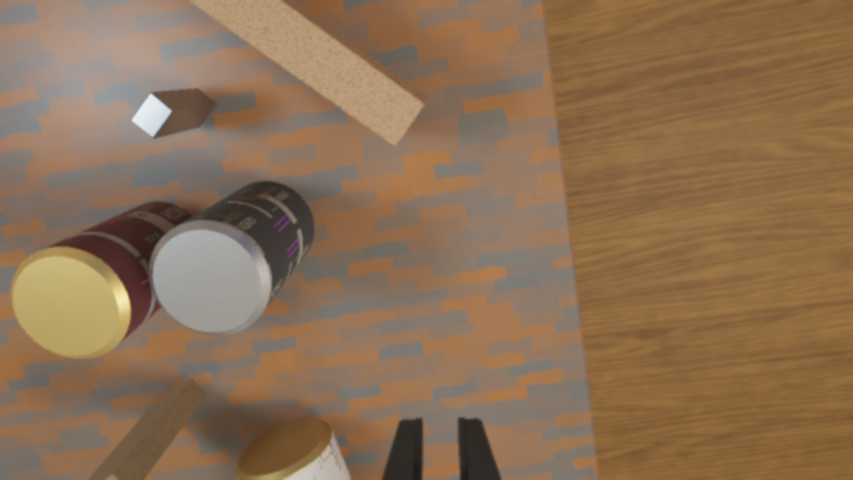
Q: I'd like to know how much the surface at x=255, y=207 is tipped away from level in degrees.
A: 90°
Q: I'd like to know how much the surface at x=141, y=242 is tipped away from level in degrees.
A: 90°
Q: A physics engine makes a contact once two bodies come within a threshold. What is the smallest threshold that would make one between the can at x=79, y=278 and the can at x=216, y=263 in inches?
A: 0.6 in
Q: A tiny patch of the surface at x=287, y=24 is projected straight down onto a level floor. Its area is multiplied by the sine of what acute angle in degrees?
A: 90°
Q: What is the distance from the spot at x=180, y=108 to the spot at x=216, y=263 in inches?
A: 4.2 in
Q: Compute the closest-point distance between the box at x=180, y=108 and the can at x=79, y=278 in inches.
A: 2.3 in
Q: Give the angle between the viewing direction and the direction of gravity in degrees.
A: 16°
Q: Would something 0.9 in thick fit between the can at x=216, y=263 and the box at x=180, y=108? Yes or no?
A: Yes
